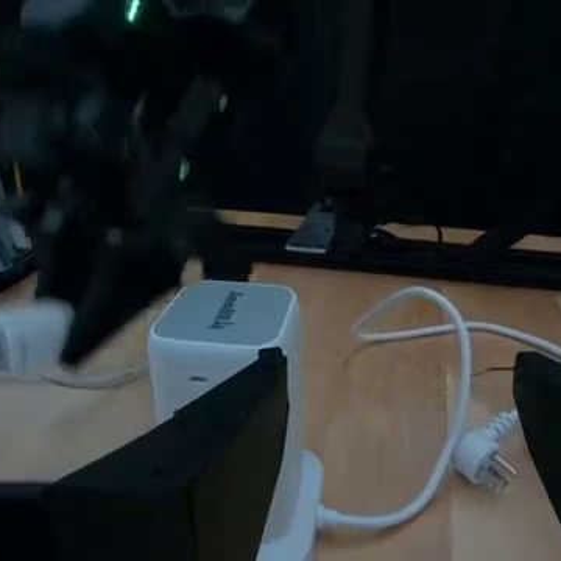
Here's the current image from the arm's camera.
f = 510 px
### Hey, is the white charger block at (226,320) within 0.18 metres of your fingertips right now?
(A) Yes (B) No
(A) Yes

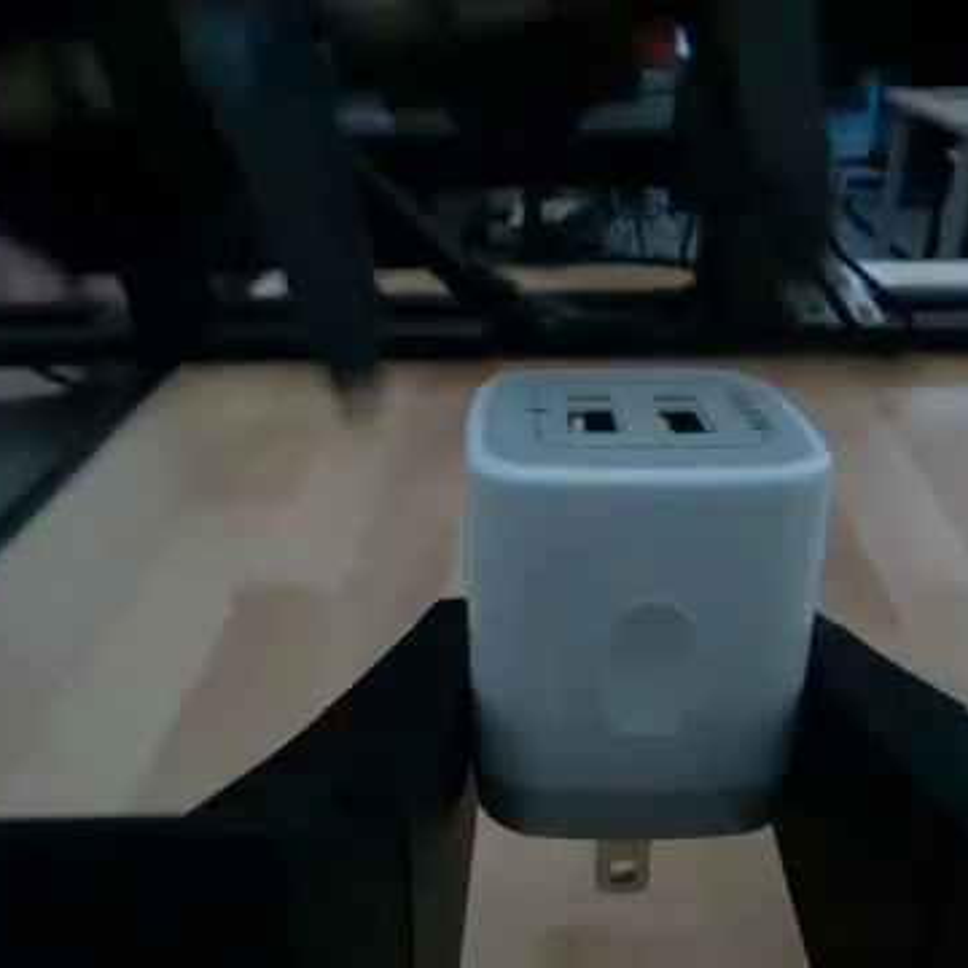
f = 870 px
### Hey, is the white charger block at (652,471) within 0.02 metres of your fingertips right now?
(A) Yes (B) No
(B) No

